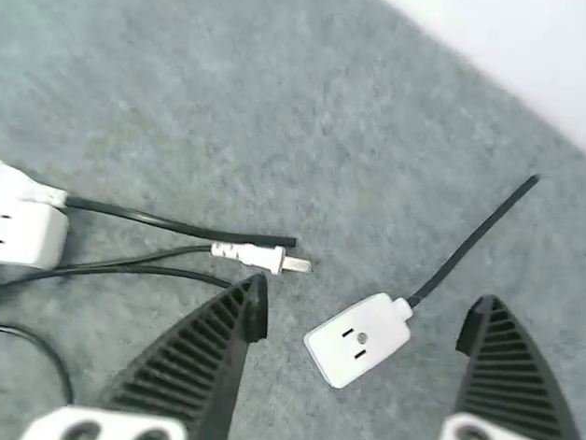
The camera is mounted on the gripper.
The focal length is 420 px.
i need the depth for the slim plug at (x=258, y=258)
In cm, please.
21.7 centimetres
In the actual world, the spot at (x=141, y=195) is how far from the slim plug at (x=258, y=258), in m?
0.077 metres
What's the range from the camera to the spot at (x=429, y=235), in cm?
25.2 centimetres
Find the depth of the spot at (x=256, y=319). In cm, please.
11.5 centimetres
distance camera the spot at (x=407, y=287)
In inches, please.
9.6 inches
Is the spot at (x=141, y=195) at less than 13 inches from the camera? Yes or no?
Yes
